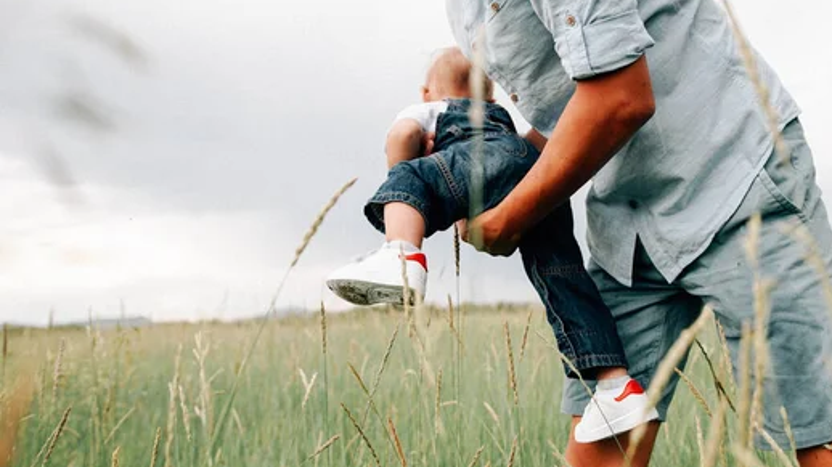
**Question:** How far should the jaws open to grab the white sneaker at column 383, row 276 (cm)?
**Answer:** Somewhere near 6cm.

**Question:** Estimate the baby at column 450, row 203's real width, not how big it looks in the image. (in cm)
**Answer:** Best guess: 30cm.

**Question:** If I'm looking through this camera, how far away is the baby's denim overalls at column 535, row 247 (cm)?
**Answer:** Roughly 129cm from the viewpoint.

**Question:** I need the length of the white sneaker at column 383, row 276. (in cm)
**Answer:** It's about 11cm long.

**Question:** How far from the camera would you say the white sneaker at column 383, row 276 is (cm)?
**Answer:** Close to 112cm.

